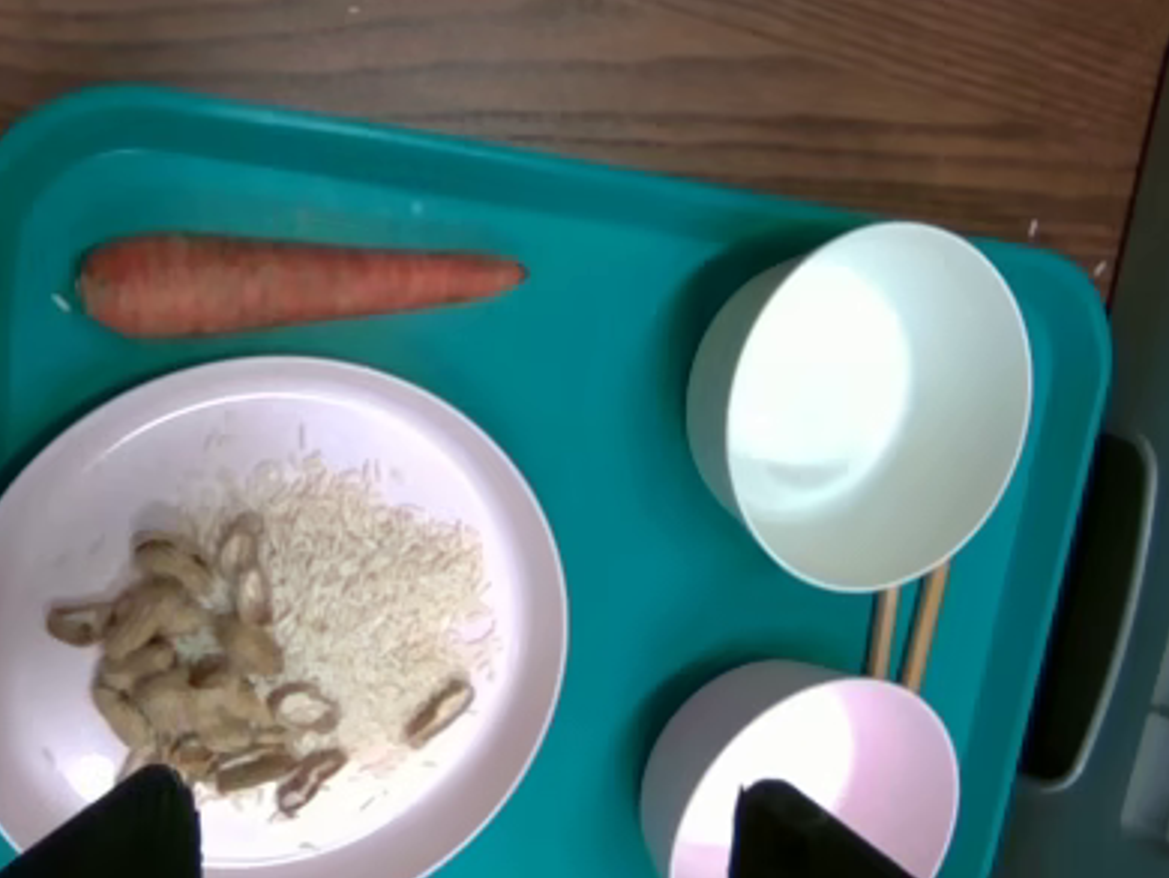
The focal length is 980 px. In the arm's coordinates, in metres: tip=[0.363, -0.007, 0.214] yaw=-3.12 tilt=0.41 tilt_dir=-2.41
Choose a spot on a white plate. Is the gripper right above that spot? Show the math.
White plate: at (247, 412)
Going straight down, the gripper lands at: (247, 454)
Error right in the image ≈ 0.000 m
Error up in the image ≈ 0.013 m
Image right, in the arm's axes = (cos(yaw), sin(yaw)) = (cos(-3.12), sin(-3.12)) = (-1.000, -0.022)
Image up, in the arm's axes = (-sin(yaw), cos(yaw)) = (0.022, -1.000)
Move = error right · image right + error up · image up = 0.000 · (-1.000, -0.022) + 0.013 · (0.022, -1.000) = (0.000, -0.013) m
Target = tip + move = (0.363, -0.007) + (0.000, -0.013) = (0.363, -0.020) m
Length of the move = √(0.000² + (-0.013)²) = 0.013 m
Lined up (within 0.02 m)? 0.013 < 0.02, so yes
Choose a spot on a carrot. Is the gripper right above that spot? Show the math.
Carrot: at (169, 286)
Going straight down, the gripper lands at: (247, 454)
Error right in the image ≈ -0.021 m
Error up in the image ≈ 0.050 m
Image right, in the arm's axes = (cos(yaw), sin(yaw)) = (cos(-3.12), sin(-3.12)) = (-1.000, -0.022)
Image up, in the arm's axes = (-sin(yaw), cos(yaw)) = (0.022, -1.000)
Move = error right · image right + error up · image up = -0.021 · (-1.000, -0.022) + 0.050 · (0.022, -1.000) = (0.022, -0.050) m
Target = tip + move = (0.363, -0.007) + (0.022, -0.050) = (0.385, -0.057) m
Length of the move = √(0.022² + (-0.050)²) = 0.055 m
Lined up (within 0.02 m)? 0.055 ≥ 0.02, so no
